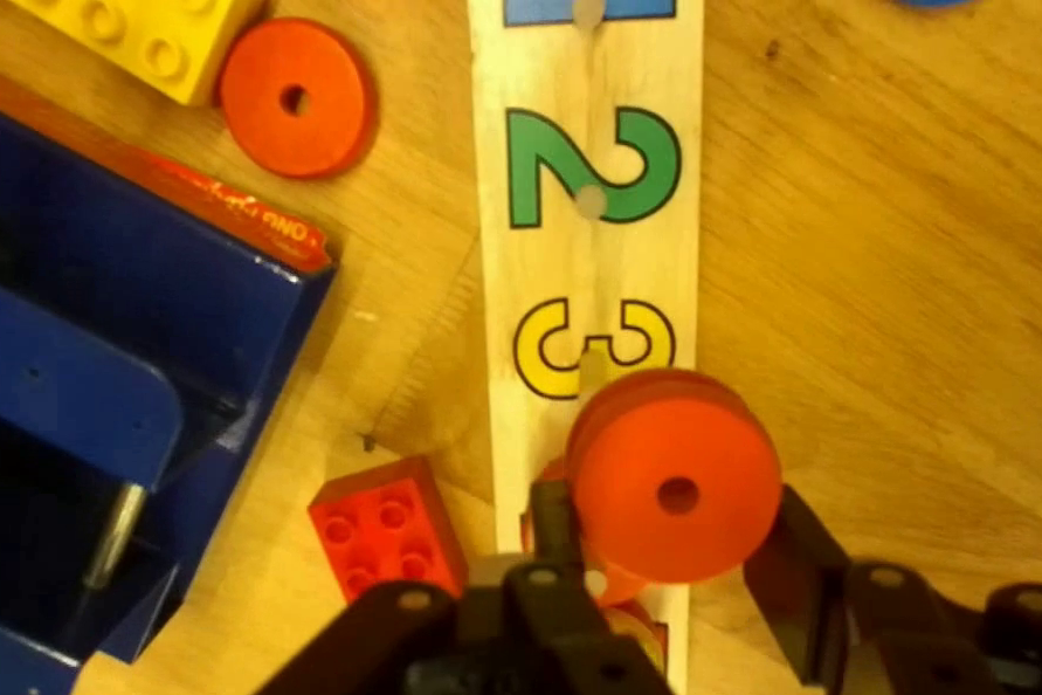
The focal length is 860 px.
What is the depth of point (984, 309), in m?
0.220
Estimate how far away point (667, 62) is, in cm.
19.9
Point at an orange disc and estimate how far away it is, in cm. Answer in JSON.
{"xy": [296, 80], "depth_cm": 20.5}
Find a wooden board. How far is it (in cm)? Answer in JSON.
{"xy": [592, 80], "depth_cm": 20.1}
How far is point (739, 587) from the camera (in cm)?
25.2
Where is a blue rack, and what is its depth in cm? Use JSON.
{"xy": [30, 341], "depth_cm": 15.6}
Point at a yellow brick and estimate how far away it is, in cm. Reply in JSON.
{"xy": [165, 36], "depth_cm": 19.5}
